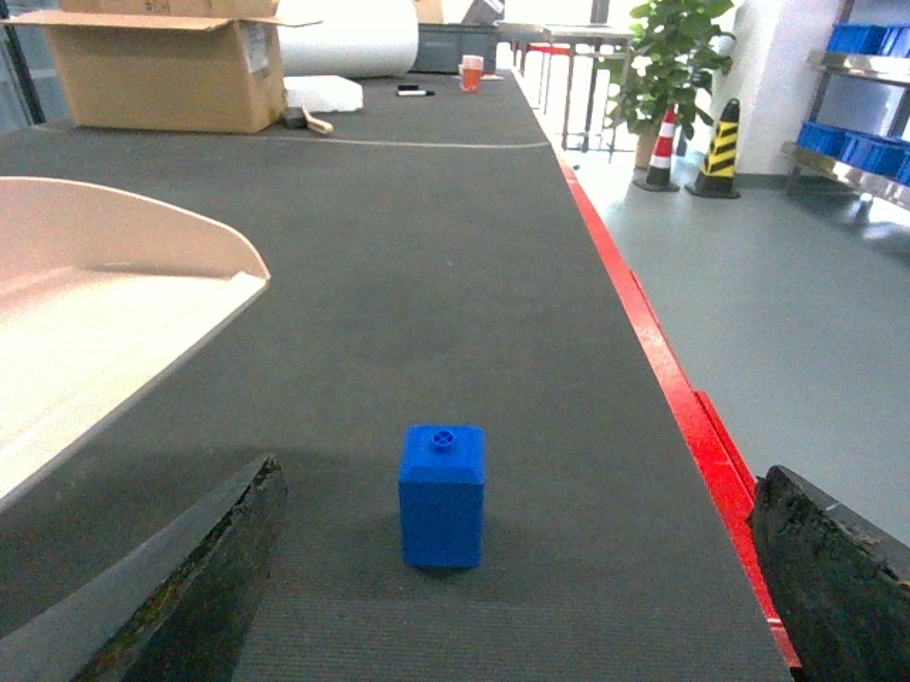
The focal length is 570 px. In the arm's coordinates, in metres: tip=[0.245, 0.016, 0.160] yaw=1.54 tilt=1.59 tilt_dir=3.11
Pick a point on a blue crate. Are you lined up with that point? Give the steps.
Blue crate: pixel (444, 475)
Spot straight below the gripper: below the picture
Error right in the picture ≈ -0.017 m
Error up in the picture ≈ 0.153 m
Picture right, in the arm's axes = (cos(yaw), sin(yaw)) = (cos(1.54), sin(1.54)) = (0.031, 1.000)
Picture up, in the arm's axes = (-sin(yaw), cos(yaw)) = (-1.000, 0.031)
Move = error right · picture right + error up · picture up = -0.017 · (0.031, 1.000) + 0.153 · (-1.000, 0.031) = (-0.154, -0.012) m
Target = tip + move = (0.245, 0.016) + (-0.154, -0.012) = (0.091, 0.004) m
Distance to move = √((-0.154)² + (-0.012)²) = 0.154 m
Lined up (within 0.02 m)? 0.154 ≥ 0.02, so no
